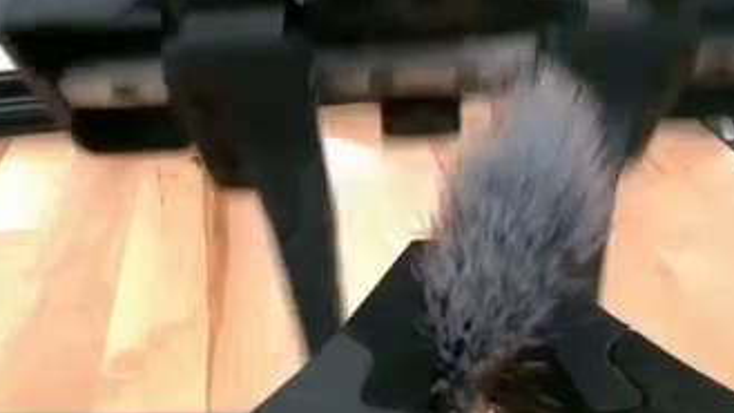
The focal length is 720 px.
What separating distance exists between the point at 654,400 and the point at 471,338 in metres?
0.023

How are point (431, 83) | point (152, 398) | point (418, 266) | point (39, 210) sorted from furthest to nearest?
point (39, 210), point (152, 398), point (431, 83), point (418, 266)

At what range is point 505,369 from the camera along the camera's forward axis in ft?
0.272

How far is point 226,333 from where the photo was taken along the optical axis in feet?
1.130

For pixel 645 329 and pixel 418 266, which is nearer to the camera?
pixel 418 266

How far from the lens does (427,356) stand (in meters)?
0.072

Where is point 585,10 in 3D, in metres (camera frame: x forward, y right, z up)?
(0.152, 0.048, 0.043)

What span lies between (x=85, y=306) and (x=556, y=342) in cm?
33.0

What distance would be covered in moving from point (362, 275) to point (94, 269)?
140 millimetres

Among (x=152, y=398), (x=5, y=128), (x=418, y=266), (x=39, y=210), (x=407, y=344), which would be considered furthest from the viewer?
(x=5, y=128)

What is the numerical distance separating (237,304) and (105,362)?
64 millimetres

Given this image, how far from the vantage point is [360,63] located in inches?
6.60

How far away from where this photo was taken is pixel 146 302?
364 millimetres

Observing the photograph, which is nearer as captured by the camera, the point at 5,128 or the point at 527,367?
the point at 527,367

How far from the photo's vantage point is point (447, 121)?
18.0 centimetres

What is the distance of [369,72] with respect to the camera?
0.553 ft

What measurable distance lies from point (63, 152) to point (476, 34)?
1.300ft

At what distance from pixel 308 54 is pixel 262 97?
0.045 ft

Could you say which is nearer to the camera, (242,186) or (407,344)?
(407,344)

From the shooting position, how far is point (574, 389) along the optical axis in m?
0.065

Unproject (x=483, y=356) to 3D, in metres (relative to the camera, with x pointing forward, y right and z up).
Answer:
(0.080, 0.013, -0.016)

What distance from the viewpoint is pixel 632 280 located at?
0.366 metres

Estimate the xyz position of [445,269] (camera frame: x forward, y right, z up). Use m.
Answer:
(0.087, 0.009, -0.007)
